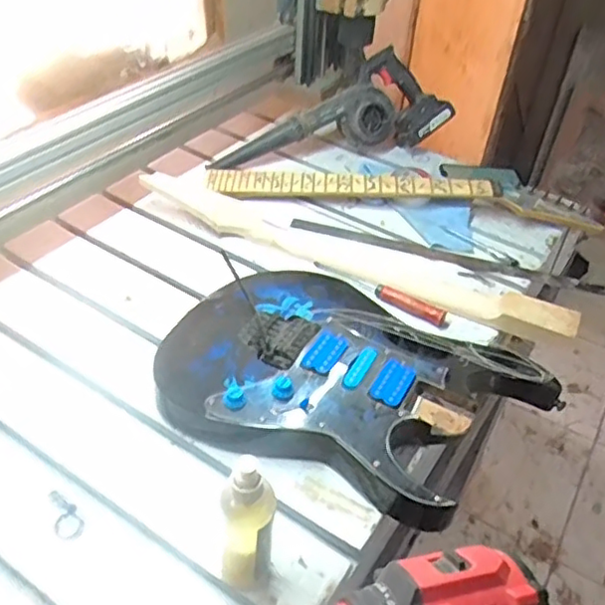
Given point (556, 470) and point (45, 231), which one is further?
point (556, 470)

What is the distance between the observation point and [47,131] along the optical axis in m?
1.104

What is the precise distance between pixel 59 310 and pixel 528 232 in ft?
2.452

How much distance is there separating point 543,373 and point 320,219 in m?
0.457

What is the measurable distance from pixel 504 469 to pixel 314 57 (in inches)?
43.14

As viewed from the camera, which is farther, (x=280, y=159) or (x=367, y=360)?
(x=280, y=159)

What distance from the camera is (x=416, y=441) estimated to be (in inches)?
29.33

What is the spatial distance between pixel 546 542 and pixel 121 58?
1.427 metres

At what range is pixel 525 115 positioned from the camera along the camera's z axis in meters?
2.347

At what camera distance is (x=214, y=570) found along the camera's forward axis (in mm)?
635

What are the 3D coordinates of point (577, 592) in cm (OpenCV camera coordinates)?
(61.4, 64.8, 143.3)

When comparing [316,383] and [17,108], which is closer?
[316,383]

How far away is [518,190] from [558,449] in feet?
2.973

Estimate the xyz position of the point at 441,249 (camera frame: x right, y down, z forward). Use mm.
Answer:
(223, -86, 1033)

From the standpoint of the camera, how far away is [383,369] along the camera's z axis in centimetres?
75.8

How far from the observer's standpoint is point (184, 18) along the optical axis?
138.6 centimetres

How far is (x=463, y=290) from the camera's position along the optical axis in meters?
0.955

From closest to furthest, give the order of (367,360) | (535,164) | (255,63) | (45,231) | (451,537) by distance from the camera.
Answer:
(367,360) < (45,231) < (255,63) < (451,537) < (535,164)

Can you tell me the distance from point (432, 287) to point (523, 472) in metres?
0.891

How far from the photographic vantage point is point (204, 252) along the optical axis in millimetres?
982

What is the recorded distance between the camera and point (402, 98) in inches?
46.78

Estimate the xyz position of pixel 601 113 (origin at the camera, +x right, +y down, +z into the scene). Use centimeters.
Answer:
(105.1, -66.3, 225.6)

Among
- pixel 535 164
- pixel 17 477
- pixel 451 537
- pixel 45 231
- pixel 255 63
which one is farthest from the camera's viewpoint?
pixel 535 164
